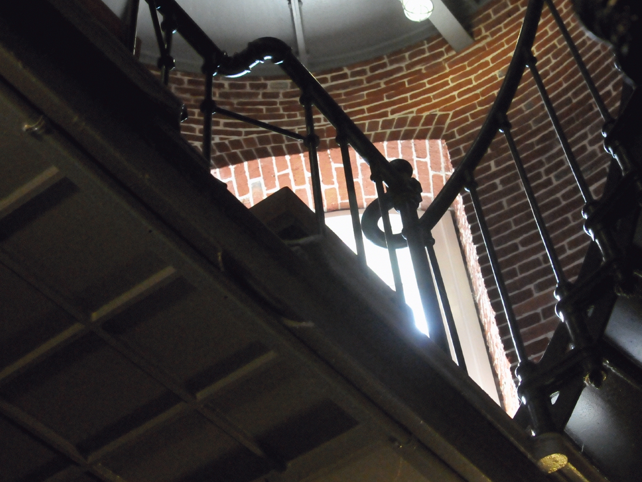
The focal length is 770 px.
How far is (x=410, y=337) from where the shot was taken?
206 centimetres

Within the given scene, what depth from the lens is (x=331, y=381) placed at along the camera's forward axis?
1.94 m

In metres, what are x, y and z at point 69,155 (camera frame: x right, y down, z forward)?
(-0.50, -0.17, 1.57)

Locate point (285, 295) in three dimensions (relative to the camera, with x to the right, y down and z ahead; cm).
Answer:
(-8, 13, 184)

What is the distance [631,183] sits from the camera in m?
2.23

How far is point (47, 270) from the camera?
1822 millimetres

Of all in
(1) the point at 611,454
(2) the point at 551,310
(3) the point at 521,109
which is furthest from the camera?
(3) the point at 521,109

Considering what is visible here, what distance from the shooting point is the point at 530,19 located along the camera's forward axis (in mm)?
3025

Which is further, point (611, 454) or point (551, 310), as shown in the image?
point (551, 310)

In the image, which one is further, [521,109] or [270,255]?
[521,109]

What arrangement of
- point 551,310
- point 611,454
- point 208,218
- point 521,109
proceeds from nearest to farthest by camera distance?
1. point 208,218
2. point 611,454
3. point 551,310
4. point 521,109

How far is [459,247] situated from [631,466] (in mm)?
3489

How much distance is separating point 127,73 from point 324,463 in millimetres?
1157

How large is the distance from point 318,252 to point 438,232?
4308 mm

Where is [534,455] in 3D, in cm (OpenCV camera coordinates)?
(62, 62, 217)

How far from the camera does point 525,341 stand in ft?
15.8

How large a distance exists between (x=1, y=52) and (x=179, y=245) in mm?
515

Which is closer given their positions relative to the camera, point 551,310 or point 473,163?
point 473,163

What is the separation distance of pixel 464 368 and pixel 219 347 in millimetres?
767

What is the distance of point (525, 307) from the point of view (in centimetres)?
500

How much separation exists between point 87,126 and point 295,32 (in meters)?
5.55

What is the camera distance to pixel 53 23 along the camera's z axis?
1.54 meters

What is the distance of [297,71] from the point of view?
277cm
